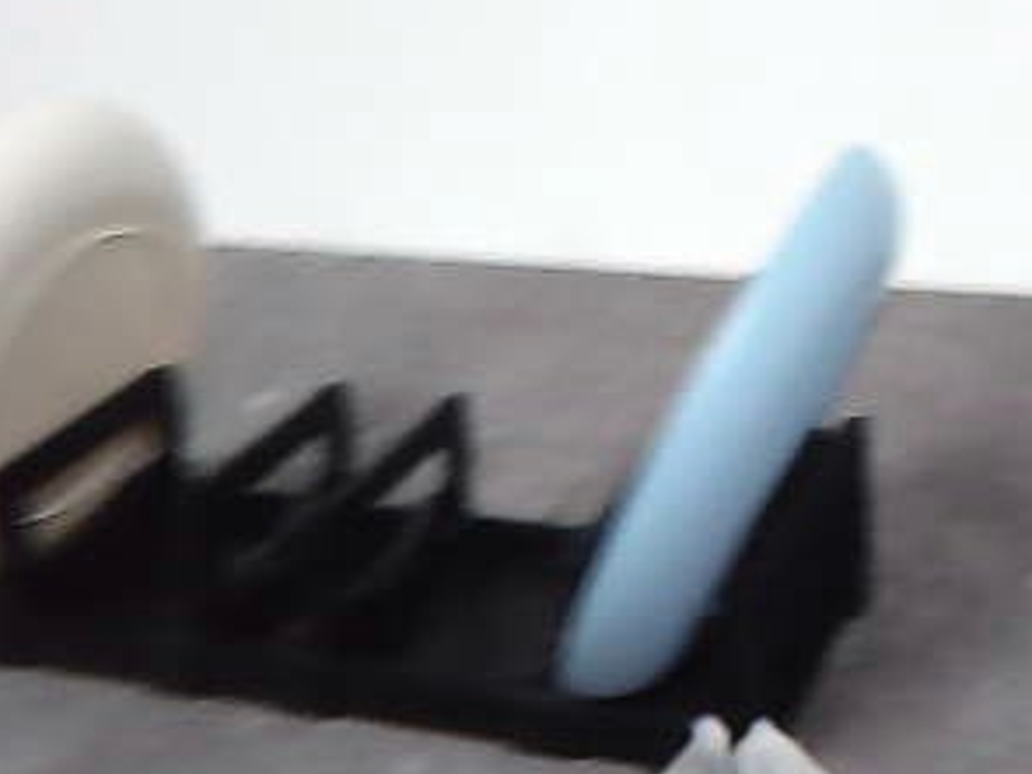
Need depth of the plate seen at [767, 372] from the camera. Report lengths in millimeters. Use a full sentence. The plate seen at [767, 372] is at a depth of 416 mm.
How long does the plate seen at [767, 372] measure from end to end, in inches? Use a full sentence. Based on the photo, the length of the plate seen at [767, 372] is estimated at 7.0 in.
